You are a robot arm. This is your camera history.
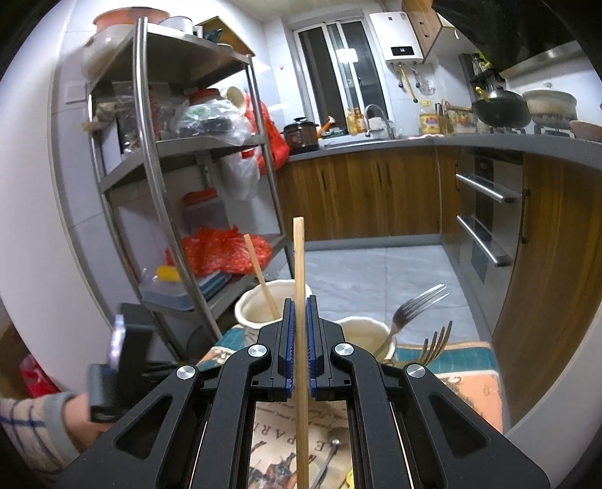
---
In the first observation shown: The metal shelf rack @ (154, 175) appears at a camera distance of 40.7 centimetres.
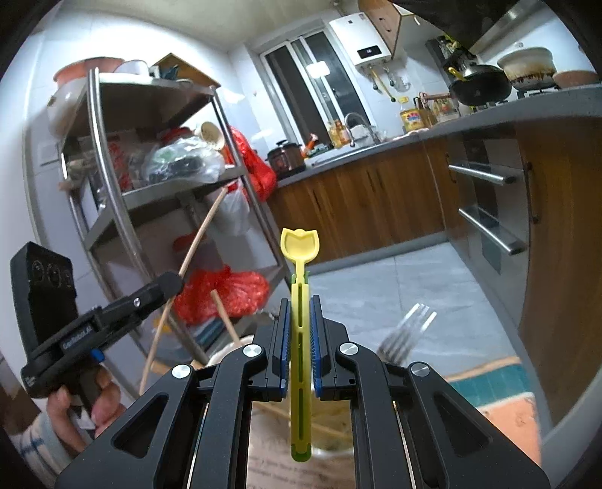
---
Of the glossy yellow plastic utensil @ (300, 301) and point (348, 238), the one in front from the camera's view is the glossy yellow plastic utensil @ (300, 301).
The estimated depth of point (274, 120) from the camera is 182.8 centimetres.
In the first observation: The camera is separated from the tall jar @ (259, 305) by 25.9 centimetres.
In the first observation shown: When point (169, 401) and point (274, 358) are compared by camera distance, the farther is point (274, 358).
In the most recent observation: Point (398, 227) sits 150.8 centimetres from the camera.
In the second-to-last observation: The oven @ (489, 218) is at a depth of 63.8 centimetres.
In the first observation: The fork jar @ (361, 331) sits 22.5 centimetres from the camera.
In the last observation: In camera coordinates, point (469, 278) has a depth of 100.0 centimetres.
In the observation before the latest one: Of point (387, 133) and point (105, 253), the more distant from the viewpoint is point (387, 133).
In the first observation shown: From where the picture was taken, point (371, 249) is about 171.6 centimetres away.
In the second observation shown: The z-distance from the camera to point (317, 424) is 14.7 centimetres.
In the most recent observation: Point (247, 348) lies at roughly 7.9 centimetres from the camera.
